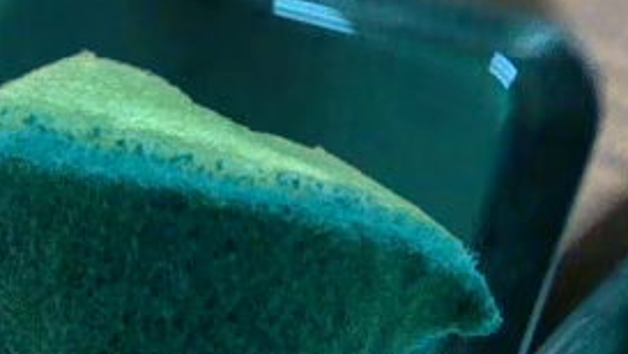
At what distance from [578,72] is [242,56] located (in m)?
0.096

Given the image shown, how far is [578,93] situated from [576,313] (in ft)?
0.256

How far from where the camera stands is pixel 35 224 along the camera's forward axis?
0.198ft

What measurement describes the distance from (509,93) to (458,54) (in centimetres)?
2.2

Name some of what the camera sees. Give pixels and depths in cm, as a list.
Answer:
- green sponge [201, 320]: 6.2 cm

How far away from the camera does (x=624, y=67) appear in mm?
272

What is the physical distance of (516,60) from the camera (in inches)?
9.65

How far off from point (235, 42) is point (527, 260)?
11.2cm

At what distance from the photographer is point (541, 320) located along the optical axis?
275mm

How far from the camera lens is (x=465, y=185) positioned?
10.28 inches

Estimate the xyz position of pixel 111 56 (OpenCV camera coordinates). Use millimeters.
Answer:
(-64, -38, 232)

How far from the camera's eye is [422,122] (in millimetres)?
255

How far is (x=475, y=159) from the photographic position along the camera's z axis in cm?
26.1

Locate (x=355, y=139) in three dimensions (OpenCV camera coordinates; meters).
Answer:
(0.012, -0.012, 0.251)

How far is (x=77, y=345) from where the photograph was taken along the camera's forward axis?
6.2 cm
